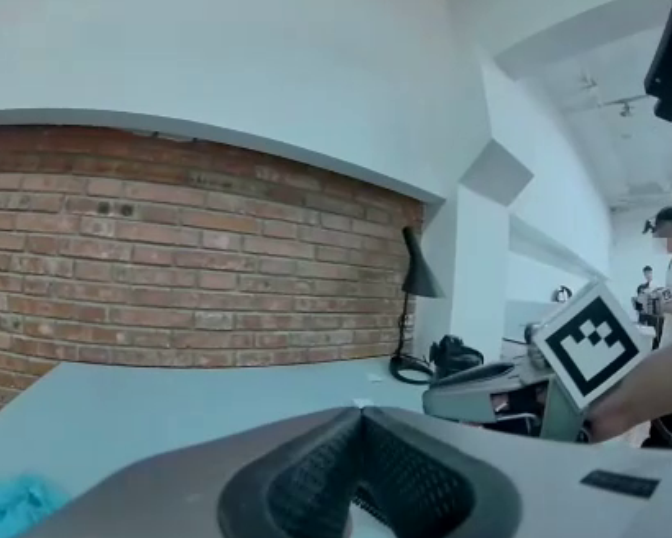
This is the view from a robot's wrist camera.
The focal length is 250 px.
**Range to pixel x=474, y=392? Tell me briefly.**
Around 17.2 centimetres.

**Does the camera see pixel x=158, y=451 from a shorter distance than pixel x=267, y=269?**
yes

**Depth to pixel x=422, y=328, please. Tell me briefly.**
Approximately 100.8 centimetres.

